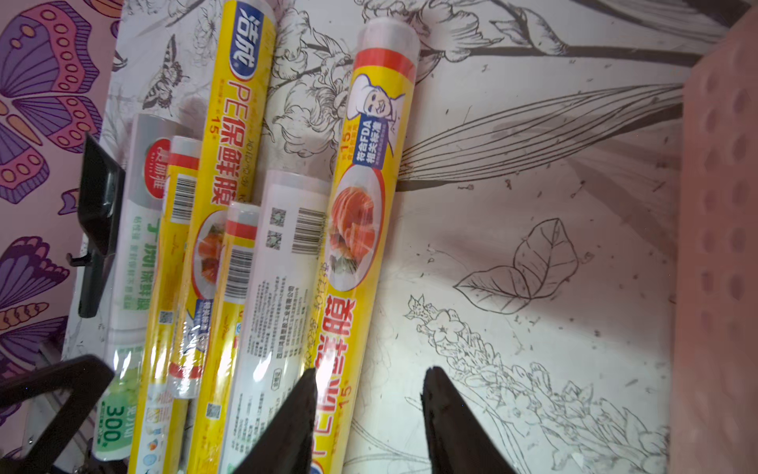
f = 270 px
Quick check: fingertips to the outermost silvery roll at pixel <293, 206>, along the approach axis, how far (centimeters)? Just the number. 9.2
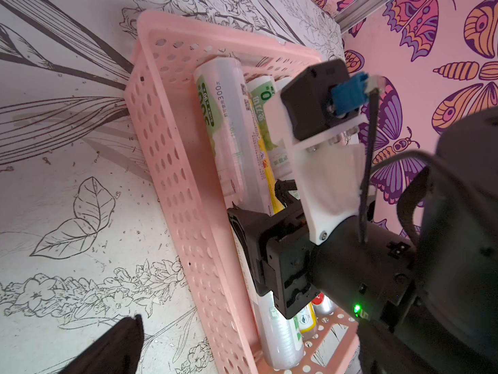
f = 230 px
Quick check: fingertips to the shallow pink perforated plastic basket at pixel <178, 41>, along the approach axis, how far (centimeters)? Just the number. 14.1
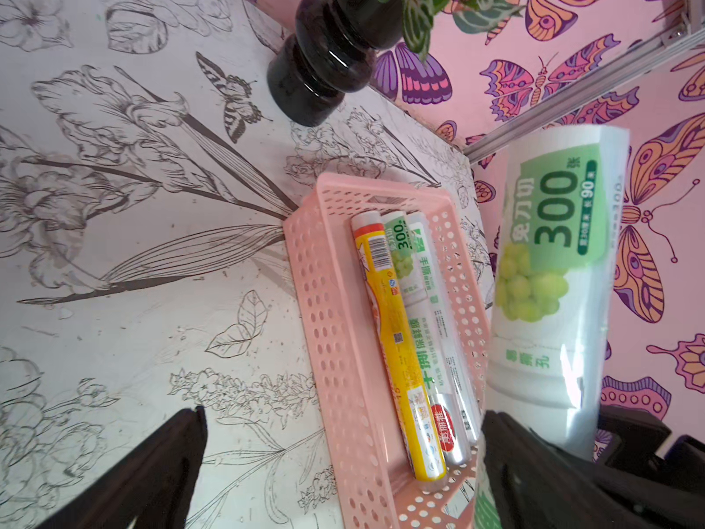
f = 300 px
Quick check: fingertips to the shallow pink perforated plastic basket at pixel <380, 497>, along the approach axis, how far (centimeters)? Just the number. 7.1
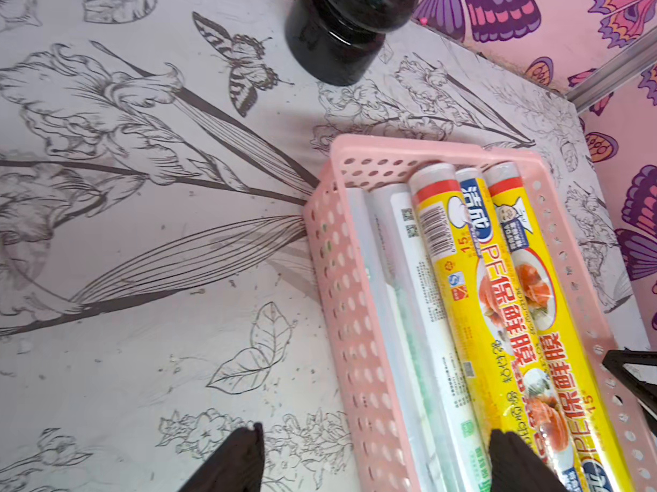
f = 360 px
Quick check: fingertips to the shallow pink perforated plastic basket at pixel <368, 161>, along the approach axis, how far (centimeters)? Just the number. 18.6
